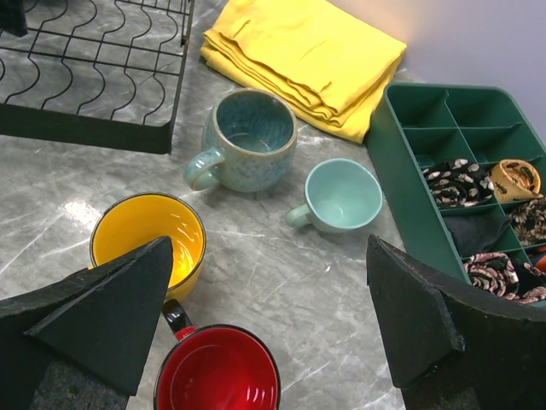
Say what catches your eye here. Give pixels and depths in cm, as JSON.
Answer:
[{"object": "red cup", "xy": [217, 371], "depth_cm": 30.9}, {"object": "folded yellow cloth", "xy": [307, 51], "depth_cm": 51.0}, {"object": "green divided tray", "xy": [404, 170], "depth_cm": 40.9}]

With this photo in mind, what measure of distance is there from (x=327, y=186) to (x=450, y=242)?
149 mm

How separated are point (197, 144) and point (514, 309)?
39.7 cm

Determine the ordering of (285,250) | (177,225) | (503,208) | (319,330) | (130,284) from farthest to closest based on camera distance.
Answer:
(503,208), (285,250), (319,330), (177,225), (130,284)

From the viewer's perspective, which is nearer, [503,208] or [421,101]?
[503,208]

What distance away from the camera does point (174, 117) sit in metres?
0.38

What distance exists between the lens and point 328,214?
0.42 meters

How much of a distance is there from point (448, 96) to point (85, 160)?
19.14 inches

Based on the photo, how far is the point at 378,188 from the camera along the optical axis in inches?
15.21

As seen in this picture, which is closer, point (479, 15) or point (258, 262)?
point (258, 262)

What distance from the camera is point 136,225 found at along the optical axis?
301 mm

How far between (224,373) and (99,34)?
0.47m

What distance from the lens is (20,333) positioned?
0.211 ft

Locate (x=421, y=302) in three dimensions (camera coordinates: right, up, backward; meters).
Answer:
(0.038, -0.026, -0.089)

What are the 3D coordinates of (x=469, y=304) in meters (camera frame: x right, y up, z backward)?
(0.042, -0.022, -0.073)

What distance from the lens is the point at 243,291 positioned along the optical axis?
1.168 feet

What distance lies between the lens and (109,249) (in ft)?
0.91

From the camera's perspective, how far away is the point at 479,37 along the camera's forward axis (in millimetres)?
520
